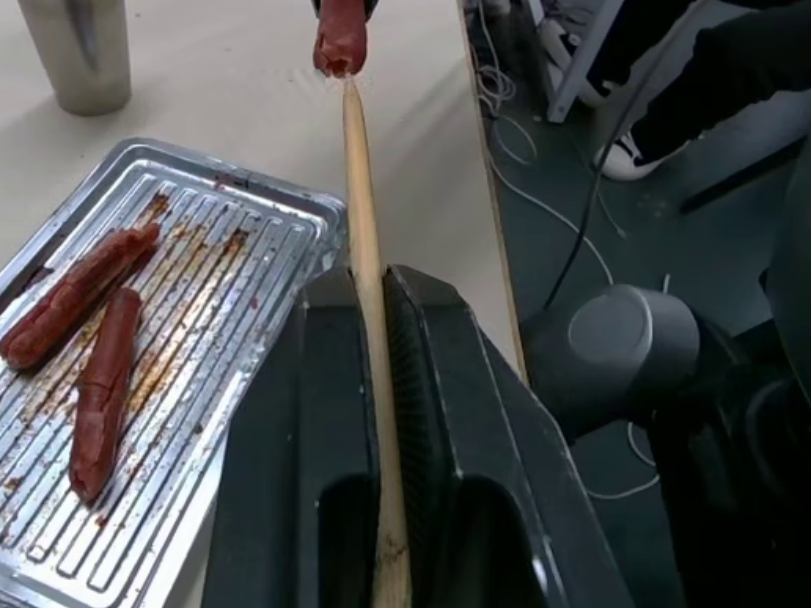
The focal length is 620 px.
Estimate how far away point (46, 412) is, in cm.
24.6
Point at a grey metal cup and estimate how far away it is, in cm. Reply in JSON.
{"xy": [76, 24], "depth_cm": 34.0}
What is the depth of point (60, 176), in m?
0.342
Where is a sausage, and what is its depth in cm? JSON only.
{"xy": [102, 385], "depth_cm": 24.2}
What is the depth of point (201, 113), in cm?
38.6
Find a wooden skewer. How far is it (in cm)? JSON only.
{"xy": [390, 599], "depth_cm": 6.6}
